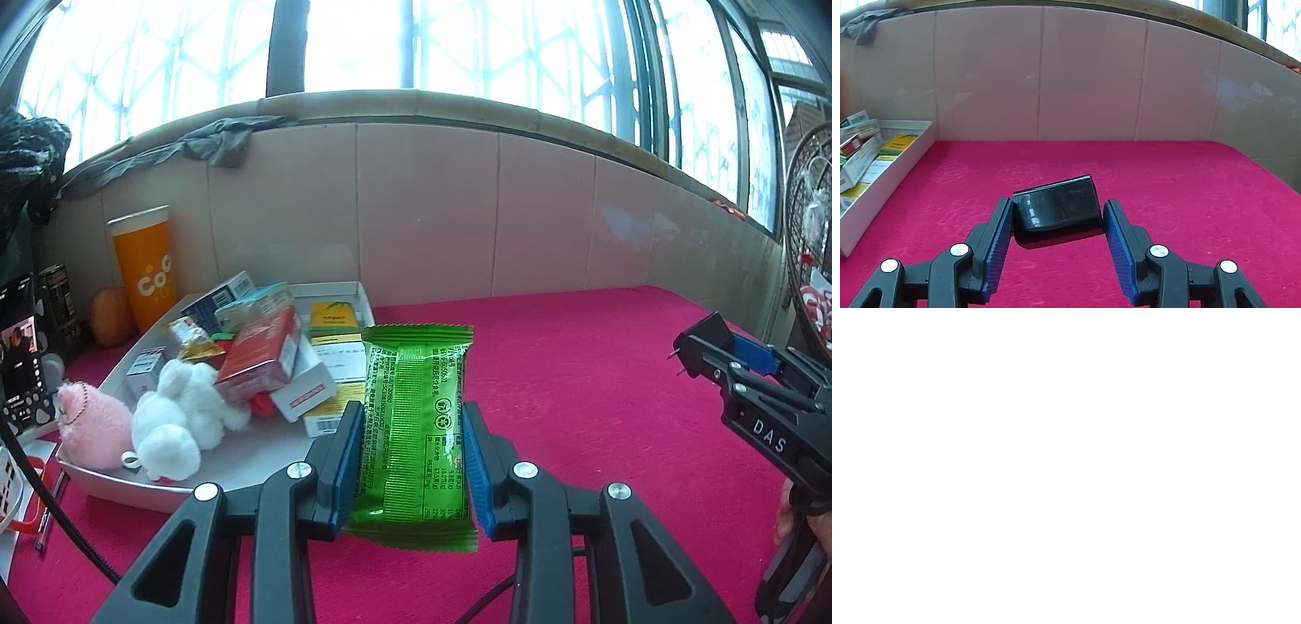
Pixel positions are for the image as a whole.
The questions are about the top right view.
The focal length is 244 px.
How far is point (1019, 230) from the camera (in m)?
0.109
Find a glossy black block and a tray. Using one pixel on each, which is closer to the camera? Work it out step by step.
Glossy black block: at (1057, 209), depth ~ 11.0 cm
Tray: at (875, 209), depth ~ 22.0 cm
Comparison: 11.0 < 22.0
Closer to the camera: glossy black block
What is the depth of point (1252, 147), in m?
0.534
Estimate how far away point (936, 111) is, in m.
0.417
